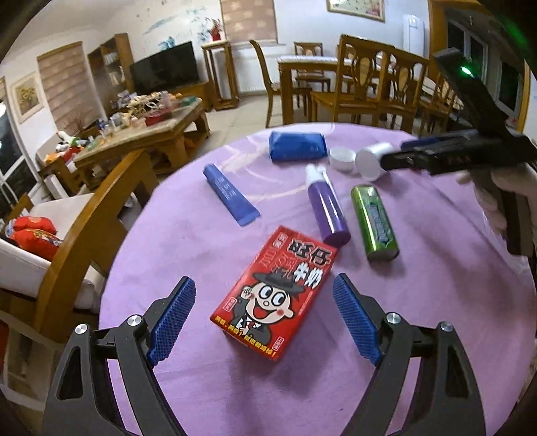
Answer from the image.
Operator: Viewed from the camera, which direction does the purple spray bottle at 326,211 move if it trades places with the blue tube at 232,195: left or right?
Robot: left
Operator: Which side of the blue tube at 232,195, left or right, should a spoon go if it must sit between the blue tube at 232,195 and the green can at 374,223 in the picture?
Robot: right
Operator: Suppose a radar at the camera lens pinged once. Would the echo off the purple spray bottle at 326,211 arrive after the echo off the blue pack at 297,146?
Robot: no
